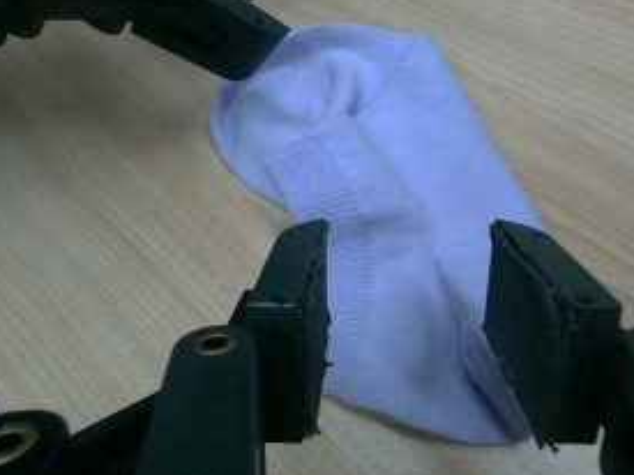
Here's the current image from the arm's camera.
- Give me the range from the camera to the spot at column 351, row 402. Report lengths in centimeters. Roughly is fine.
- 12 centimeters
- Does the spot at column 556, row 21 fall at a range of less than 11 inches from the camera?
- yes
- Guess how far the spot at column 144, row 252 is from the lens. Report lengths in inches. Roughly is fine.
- 6 inches
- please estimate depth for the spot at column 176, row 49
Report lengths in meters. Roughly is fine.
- 0.16 meters
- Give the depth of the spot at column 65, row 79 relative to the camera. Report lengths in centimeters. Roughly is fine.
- 20 centimeters
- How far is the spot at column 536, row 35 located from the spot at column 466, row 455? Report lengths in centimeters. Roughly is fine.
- 15 centimeters
